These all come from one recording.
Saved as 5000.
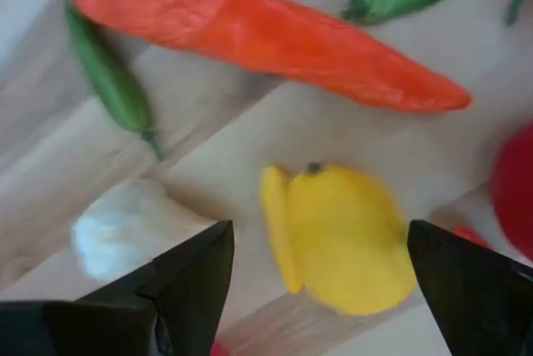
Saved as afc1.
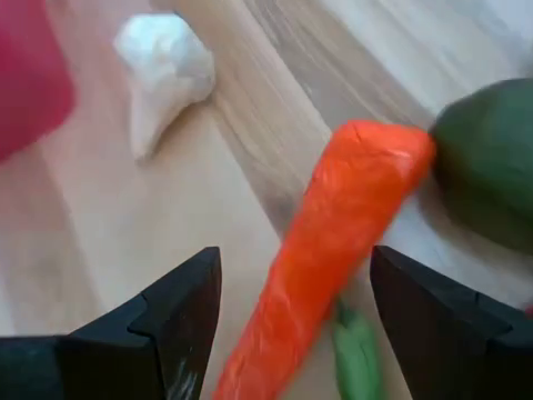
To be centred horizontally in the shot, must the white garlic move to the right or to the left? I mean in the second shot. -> right
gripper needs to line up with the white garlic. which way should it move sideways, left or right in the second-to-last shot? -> left
